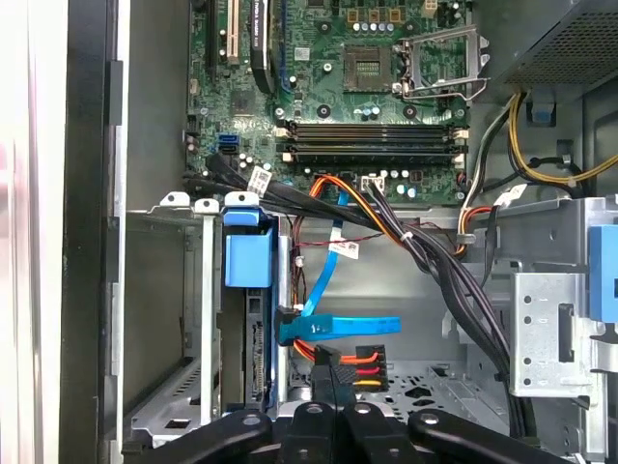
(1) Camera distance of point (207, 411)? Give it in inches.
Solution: About 8 in
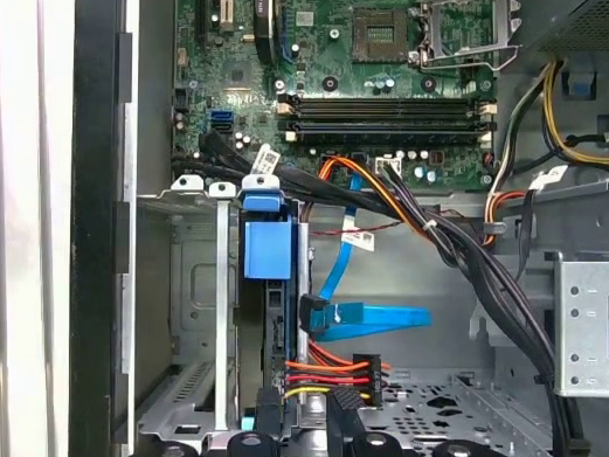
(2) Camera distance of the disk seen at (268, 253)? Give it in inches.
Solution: About 8 in
